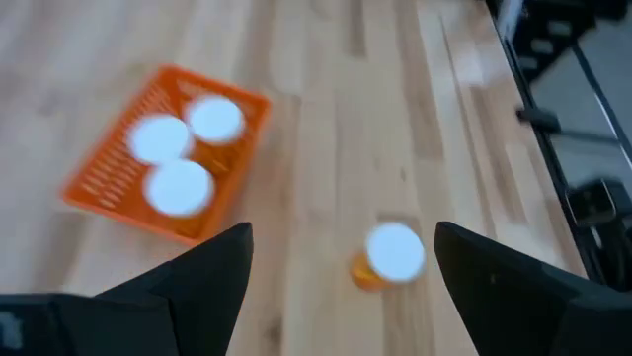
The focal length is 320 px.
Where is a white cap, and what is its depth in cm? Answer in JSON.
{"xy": [396, 253], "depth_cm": 24.2}
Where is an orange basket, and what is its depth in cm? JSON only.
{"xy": [104, 188], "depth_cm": 26.2}
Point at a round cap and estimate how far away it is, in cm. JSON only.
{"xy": [159, 138], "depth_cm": 25.0}
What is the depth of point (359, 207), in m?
0.330
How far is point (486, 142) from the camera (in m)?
0.404
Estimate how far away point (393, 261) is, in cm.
24.0
